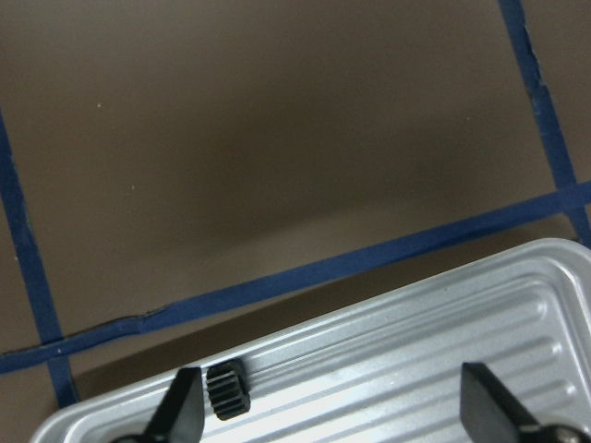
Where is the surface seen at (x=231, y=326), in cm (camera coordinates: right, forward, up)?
(-2.9, 19.3, -4.6)

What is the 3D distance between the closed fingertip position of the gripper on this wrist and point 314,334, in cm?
3.1

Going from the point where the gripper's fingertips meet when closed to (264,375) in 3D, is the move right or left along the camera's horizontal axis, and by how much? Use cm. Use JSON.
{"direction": "left", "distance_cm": 2.6}

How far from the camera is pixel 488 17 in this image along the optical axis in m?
0.20

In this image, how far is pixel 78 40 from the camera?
0.20 m

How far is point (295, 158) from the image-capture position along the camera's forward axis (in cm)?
19.5

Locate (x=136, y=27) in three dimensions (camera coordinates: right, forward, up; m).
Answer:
(-0.073, 0.195, 0.089)

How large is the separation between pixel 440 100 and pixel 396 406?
139 mm

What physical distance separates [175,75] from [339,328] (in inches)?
5.35

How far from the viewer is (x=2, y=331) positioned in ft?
0.63

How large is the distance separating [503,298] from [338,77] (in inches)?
4.88

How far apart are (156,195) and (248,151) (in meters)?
0.05

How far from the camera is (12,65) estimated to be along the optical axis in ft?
0.64

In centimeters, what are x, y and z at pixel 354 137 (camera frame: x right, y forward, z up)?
(2.6, 19.5, 3.9)

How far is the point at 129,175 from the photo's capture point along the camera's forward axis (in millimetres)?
194

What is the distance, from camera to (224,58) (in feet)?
0.64

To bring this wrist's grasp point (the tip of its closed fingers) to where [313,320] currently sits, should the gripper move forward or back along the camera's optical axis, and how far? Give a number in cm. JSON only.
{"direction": "forward", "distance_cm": 3.1}

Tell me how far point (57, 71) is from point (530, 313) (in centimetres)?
23.9

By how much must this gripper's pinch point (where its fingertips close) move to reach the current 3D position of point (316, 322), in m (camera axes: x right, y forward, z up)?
(-0.003, 0.030, 0.013)

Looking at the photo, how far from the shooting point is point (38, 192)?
0.19 m

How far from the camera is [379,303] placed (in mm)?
190

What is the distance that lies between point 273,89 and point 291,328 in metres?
0.11
